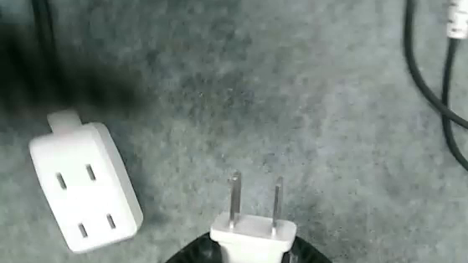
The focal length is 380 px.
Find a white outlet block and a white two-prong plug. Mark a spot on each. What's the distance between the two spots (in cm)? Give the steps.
White outlet block: pixel (82, 187), depth ≈ 16.7 cm
White two-prong plug: pixel (251, 236), depth ≈ 11.7 cm
Difference across the image ≈ 7.7 cm
Depth difference = 16.7 - 11.7 = 5.0 cm
Distance = √(difference across the image² + depth difference²) = √(7.7² + 5.0²) = 9.2 cm
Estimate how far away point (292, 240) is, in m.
0.12
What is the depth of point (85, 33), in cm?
16.8
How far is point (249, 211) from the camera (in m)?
0.20
